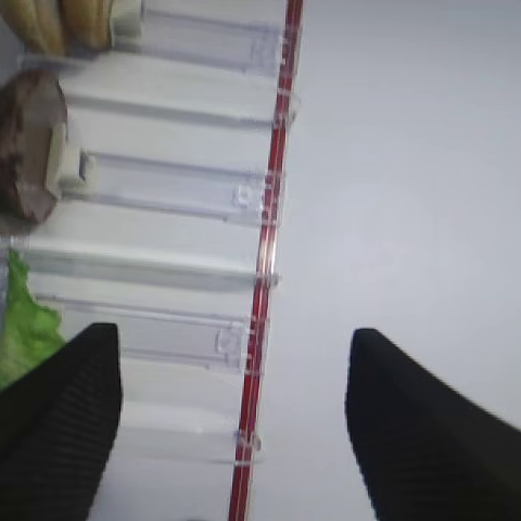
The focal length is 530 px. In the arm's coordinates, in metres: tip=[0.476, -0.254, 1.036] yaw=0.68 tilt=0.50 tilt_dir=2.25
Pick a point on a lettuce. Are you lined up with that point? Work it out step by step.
Lettuce: at (29, 341)
Spot straight below the gripper: (236, 324)
Gap right in the picture ~ -0.103 m
Gap up in the picture ~ -0.007 m
Picture right, in the arm's axes = (cos(yaw), sin(yaw)) = (cos(0.68), sin(0.68)) = (0.778, 0.629)
Picture up, in the arm's axes = (-sin(yaw), cos(yaw)) = (-0.629, 0.778)
Move = gap right * picture right + gap up * picture up = -0.103 * (0.778, 0.629) + (-0.007) * (-0.629, 0.778) = (-0.076, -0.070) m
New position = tip + move = (0.476, -0.254) + (-0.076, -0.070) = (0.400, -0.324) m
Distance to move = sqrt((-0.076)**2 + (-0.070)**2) = 0.103 m
Lined up (within 0.02 m)? 0.103 >= 0.02, so no
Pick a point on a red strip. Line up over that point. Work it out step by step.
Red strip: at (268, 233)
Spot straight below the gripper: (236, 324)
Gap right in the picture ~ 0.021 m
Gap up in the picture ~ 0.063 m
Picture right, in the arm's axes = (cos(yaw), sin(yaw)) = (cos(0.68), sin(0.68)) = (0.778, 0.629)
Picture up, in the arm's axes = (-sin(yaw), cos(yaw)) = (-0.629, 0.778)
Move = gap right * picture right + gap up * picture up = 0.021 * (0.778, 0.629) + 0.063 * (-0.629, 0.778) = (-0.023, 0.062) m
New position = tip + move = (0.476, -0.254) + (-0.023, 0.062) = (0.453, -0.192) m
Distance to move = sqrt((-0.023)**2 + 0.062**2) = 0.066 m
Lined up already (within 0.02 m)? 0.066 >= 0.02, so no
